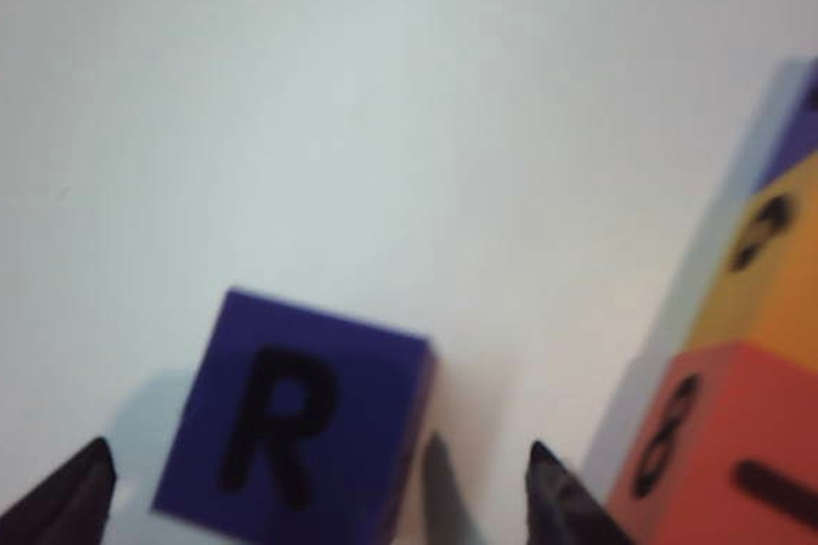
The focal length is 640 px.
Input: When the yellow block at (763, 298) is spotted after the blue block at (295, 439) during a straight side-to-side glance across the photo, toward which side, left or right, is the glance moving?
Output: Right.
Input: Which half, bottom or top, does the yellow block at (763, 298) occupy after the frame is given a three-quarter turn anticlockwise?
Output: Bottom.
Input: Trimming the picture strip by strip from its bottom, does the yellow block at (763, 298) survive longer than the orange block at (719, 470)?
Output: Yes.
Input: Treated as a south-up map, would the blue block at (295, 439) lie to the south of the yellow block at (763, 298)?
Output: No.
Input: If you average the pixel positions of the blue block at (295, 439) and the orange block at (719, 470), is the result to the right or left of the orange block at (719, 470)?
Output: Left.
